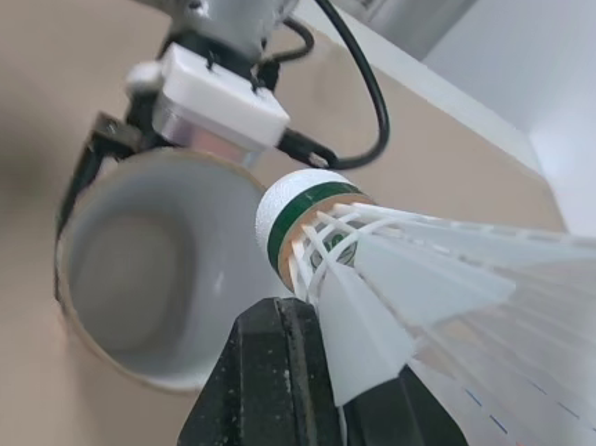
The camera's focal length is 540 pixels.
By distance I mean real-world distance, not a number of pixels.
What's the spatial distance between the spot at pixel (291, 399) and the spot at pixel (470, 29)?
around 116.2 cm
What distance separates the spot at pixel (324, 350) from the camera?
around 7.1 cm
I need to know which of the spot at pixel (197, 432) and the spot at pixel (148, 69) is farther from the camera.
the spot at pixel (148, 69)
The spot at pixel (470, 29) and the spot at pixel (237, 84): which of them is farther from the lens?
the spot at pixel (470, 29)
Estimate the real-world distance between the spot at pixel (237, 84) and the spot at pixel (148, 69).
around 4.8 cm
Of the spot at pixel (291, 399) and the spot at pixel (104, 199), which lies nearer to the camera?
the spot at pixel (291, 399)
